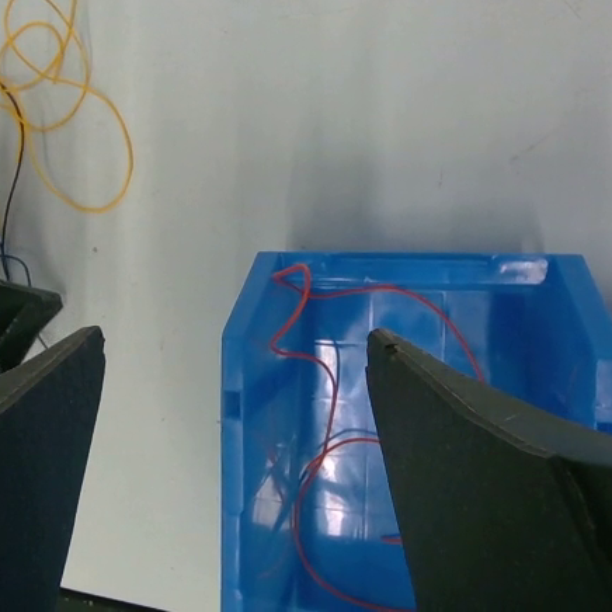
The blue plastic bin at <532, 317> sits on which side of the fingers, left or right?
Right
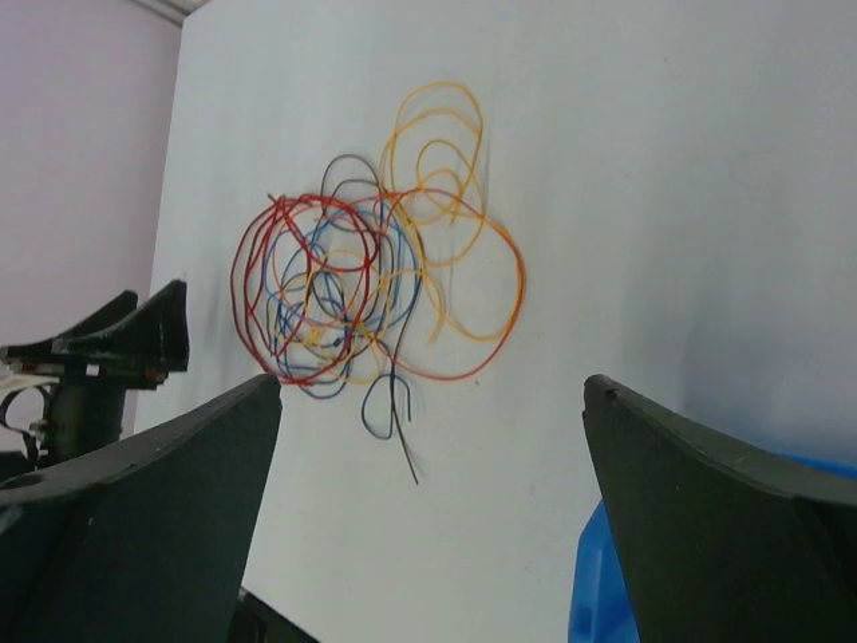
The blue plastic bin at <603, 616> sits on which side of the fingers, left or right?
Right
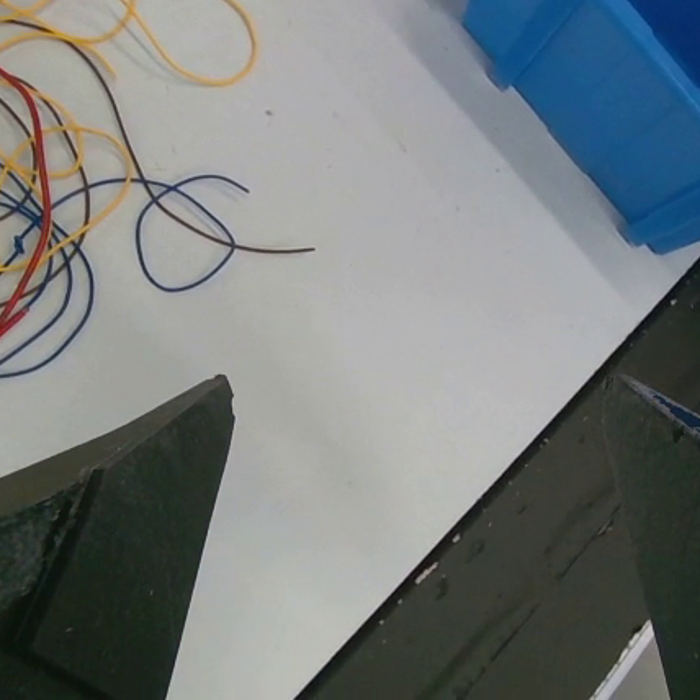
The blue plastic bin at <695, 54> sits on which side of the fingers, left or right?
Right
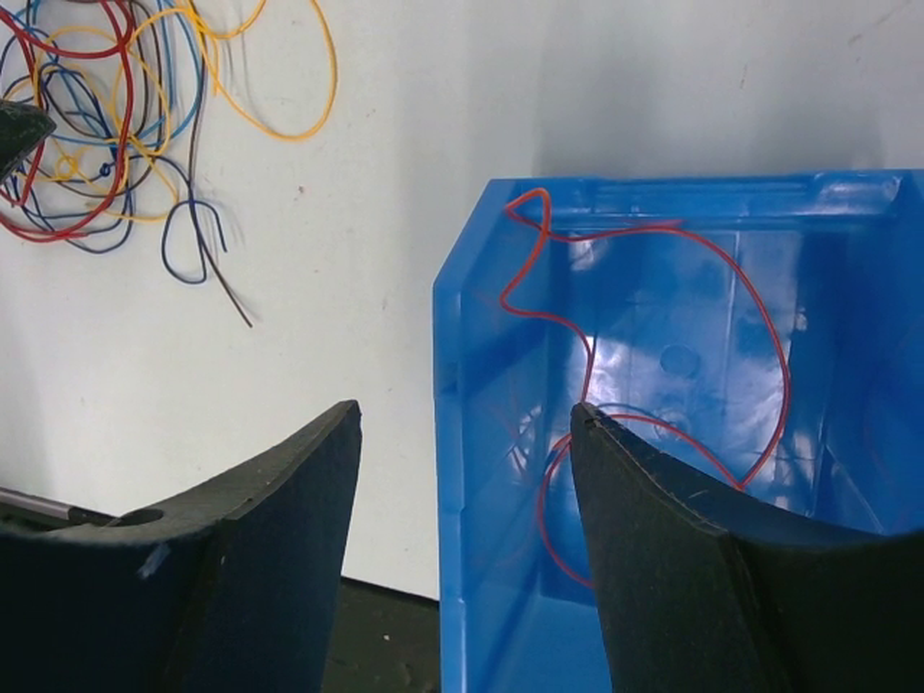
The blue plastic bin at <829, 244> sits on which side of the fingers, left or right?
Right
